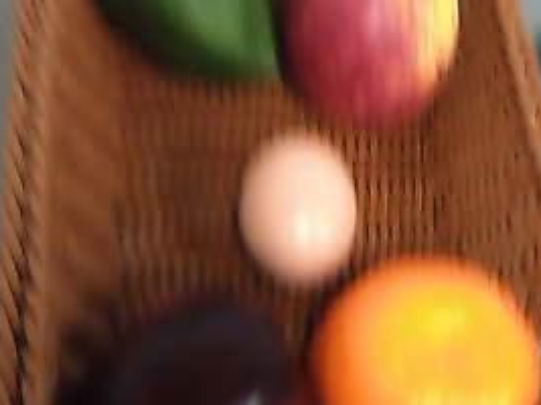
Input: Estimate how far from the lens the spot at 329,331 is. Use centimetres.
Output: Approximately 30.1 cm.
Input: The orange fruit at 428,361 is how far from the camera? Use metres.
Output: Approximately 0.280 m.
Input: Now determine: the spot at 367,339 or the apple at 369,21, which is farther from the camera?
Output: The apple at 369,21.
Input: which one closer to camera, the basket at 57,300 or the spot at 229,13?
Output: The basket at 57,300.
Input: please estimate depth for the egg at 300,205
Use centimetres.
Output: Approximately 32.9 cm.
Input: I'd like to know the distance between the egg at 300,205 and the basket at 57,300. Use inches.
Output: Approximately 3.4 in.
